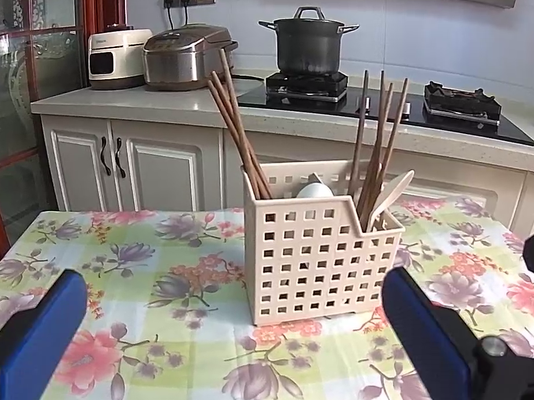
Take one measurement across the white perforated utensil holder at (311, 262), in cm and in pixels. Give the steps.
Actual span ≈ 16.0 cm
Edge pixels: (321, 161), (326, 315)
Apparent span = √((326 − 321)² + (315 − 161)²) = 154 px
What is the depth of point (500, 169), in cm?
62.0
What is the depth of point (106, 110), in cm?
101.4
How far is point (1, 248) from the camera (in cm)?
120.8
